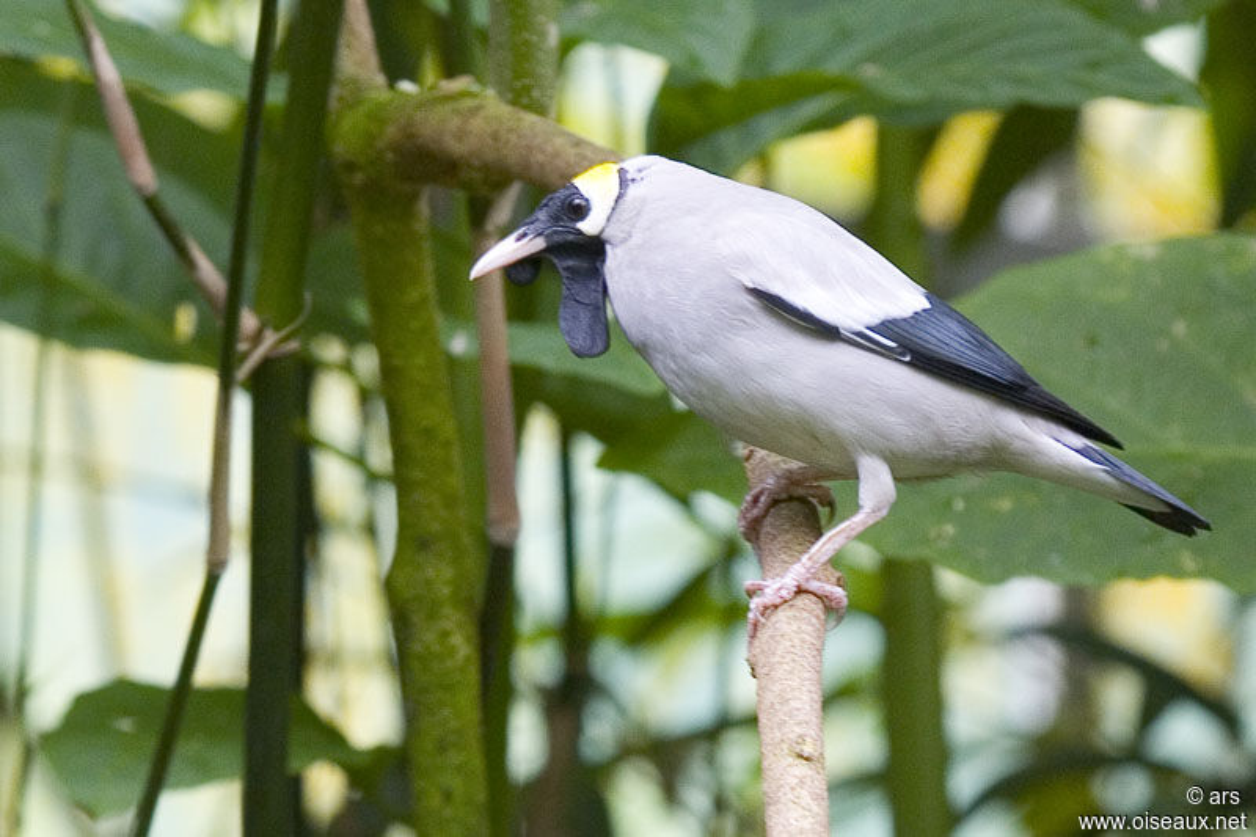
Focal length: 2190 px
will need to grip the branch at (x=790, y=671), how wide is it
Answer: Looks like 0.6 inches.
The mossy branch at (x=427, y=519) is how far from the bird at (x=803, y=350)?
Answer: It's about 4.8 inches.
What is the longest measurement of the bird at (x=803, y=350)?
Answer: About 8.0 inches, I think.
